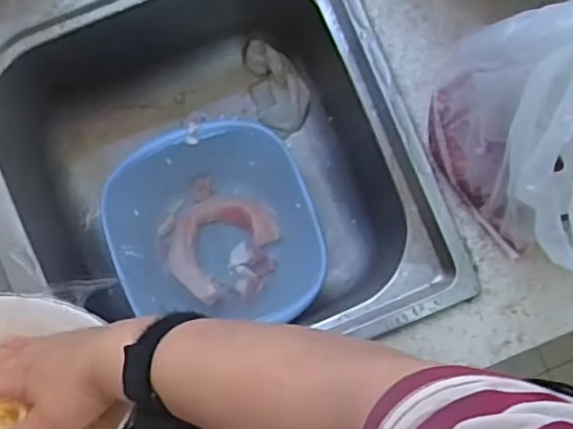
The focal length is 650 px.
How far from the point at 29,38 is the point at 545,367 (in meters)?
1.188

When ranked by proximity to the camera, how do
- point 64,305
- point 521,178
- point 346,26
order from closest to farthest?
point 521,178 < point 64,305 < point 346,26

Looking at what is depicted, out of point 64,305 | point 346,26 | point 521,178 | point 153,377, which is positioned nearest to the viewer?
point 153,377

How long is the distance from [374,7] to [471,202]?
7.48 inches

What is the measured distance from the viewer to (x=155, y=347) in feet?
1.327

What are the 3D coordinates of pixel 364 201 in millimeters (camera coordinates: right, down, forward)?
(83, -11, 699)

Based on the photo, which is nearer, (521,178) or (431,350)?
(521,178)

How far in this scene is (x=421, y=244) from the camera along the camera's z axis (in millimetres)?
570

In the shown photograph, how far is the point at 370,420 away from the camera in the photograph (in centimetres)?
28.4

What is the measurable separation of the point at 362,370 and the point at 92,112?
52.6cm

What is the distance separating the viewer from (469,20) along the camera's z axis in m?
0.593

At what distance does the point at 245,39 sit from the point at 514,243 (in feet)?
1.213

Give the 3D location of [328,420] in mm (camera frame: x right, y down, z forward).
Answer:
(21, 101, 306)

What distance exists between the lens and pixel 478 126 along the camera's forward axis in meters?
0.526

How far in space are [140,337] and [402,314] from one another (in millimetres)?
233

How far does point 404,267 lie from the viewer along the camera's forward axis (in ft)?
1.884

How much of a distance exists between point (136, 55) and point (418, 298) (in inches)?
16.17

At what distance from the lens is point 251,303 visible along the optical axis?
676 mm

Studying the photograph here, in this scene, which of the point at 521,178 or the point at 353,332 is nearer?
the point at 521,178

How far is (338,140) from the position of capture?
0.717 m

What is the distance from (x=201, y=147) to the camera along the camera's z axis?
0.668m

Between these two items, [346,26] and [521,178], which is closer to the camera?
[521,178]

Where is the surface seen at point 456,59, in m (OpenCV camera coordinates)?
(0.140, -0.125, 0.549)
